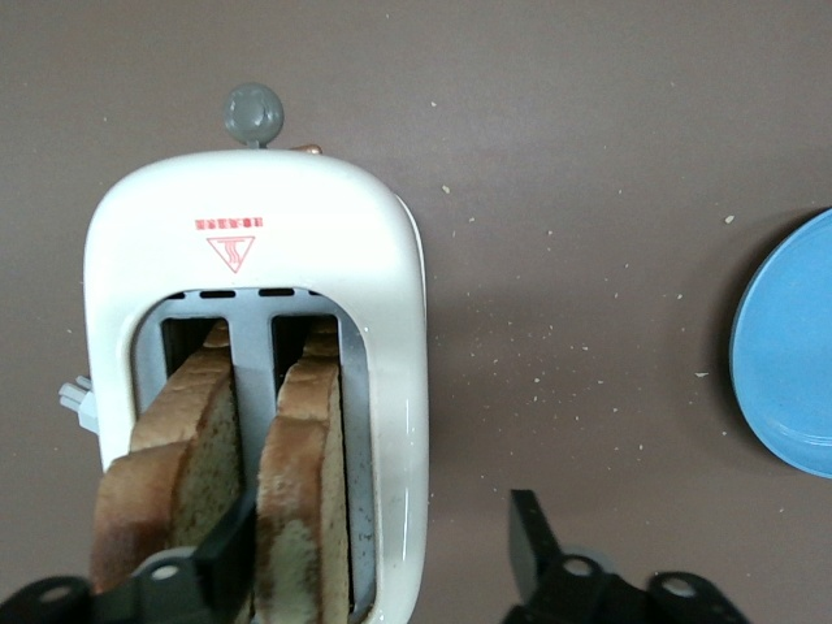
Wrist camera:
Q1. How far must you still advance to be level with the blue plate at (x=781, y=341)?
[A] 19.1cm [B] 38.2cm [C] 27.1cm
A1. A

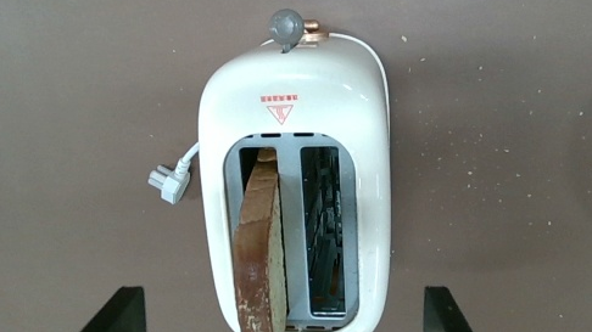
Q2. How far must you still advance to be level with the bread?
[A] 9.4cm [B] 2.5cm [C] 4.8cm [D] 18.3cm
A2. A

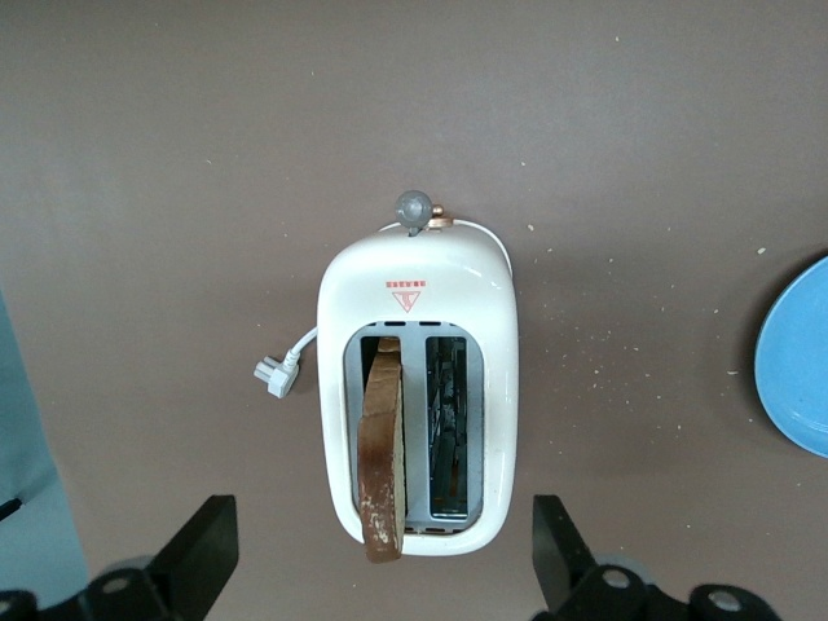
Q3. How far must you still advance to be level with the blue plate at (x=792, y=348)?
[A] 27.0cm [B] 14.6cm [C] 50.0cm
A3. A

